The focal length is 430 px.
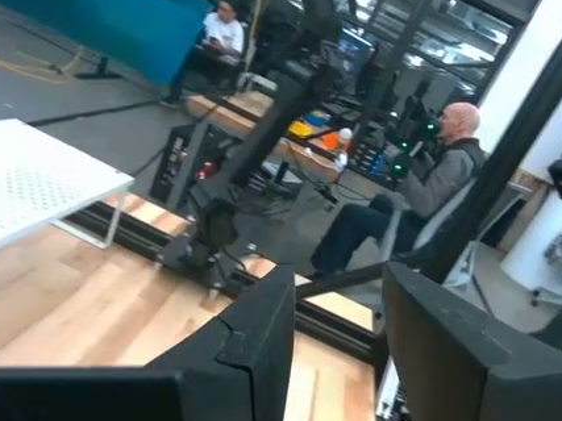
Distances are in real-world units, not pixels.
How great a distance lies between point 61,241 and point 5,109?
9.671 feet

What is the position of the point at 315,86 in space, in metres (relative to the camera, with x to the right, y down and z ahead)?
(0.055, -0.196, 0.669)

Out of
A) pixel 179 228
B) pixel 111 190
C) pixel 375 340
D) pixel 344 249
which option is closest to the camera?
pixel 111 190

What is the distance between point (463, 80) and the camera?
4.309 m

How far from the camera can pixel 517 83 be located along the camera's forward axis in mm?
3979

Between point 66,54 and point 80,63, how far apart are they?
24.5 cm

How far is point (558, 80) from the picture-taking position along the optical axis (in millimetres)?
552

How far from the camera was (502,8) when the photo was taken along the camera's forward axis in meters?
4.156

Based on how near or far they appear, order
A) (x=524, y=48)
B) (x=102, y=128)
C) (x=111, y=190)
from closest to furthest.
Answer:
(x=111, y=190)
(x=102, y=128)
(x=524, y=48)

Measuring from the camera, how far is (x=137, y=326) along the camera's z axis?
618 millimetres

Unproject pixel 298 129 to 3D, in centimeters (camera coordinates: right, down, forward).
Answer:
(8.6, -39.6, 208.0)

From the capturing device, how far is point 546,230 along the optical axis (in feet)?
13.594

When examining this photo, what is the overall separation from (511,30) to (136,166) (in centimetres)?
379.7

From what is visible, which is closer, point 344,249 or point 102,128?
point 344,249

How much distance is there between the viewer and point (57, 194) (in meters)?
0.562

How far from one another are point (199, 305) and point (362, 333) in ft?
1.021

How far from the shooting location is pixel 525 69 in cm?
392.5

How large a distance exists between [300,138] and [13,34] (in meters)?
4.134

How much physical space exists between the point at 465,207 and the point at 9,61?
14.512 feet

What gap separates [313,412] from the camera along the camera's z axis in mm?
605

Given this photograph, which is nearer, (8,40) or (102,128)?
(102,128)

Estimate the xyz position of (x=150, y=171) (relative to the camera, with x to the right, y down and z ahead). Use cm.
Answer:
(-95.6, -28.7, 319.1)
